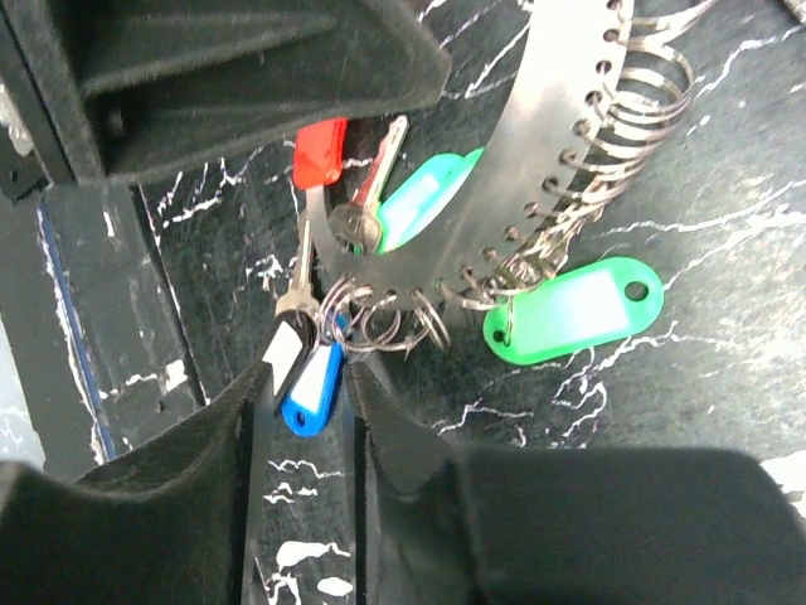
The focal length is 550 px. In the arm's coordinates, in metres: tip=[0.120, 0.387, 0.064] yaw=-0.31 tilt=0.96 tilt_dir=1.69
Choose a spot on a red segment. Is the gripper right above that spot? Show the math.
Red segment: pixel (319, 141)
Spot straight below the gripper: (374, 356)
Offset right in the image ≈ -0.015 m
Offset up in the image ≈ 0.072 m
Image right, in the arm's axes = (cos(yaw), sin(yaw)) = (cos(-0.31), sin(-0.31)) = (0.952, -0.305)
Image up, in the arm's axes = (-sin(yaw), cos(yaw)) = (0.305, 0.952)
Move = offset right × image right + offset up × image up = -0.015 × (0.952, -0.305) + 0.072 × (0.305, 0.952) = (0.008, 0.073) m
New position = tip + move = (0.120, 0.387) + (0.008, 0.073) = (0.128, 0.460) m
Length of the move = √(0.008² + 0.073²) = 0.073 m
Lined up (within 0.02 m)? 0.073 ≥ 0.02, so no
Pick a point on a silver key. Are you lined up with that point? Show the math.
Silver key: pixel (353, 217)
Spot straight below the gripper: (374, 356)
Offset right in the image ≈ -0.005 m
Offset up in the image ≈ 0.047 m
Image right, in the arm's axes = (cos(yaw), sin(yaw)) = (cos(-0.31), sin(-0.31)) = (0.952, -0.305)
Image up, in the arm's axes = (-sin(yaw), cos(yaw)) = (0.305, 0.952)
Move = offset right × image right + offset up × image up = -0.005 × (0.952, -0.305) + 0.047 × (0.305, 0.952) = (0.010, 0.046) m
New position = tip + move = (0.120, 0.387) + (0.010, 0.046) = (0.130, 0.433) m
Length of the move = √(0.010² + 0.046²) = 0.047 m
Lined up (within 0.02 m)? 0.047 ≥ 0.02, so no
